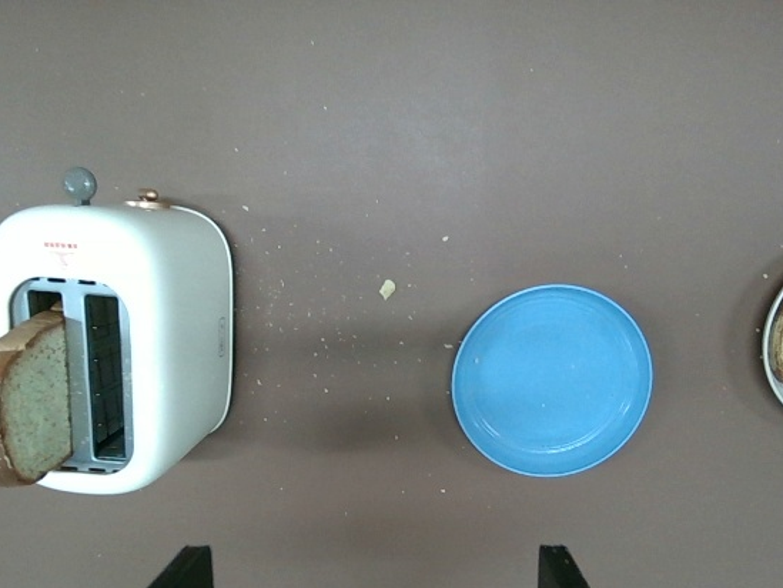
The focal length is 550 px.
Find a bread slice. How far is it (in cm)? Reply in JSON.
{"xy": [19, 424], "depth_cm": 36.0}
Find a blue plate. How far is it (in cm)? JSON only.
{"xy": [552, 371], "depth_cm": 56.2}
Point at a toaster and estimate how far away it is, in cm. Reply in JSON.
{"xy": [137, 270], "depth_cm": 39.2}
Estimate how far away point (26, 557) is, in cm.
62.7
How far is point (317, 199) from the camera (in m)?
0.53
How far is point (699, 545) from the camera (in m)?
0.61
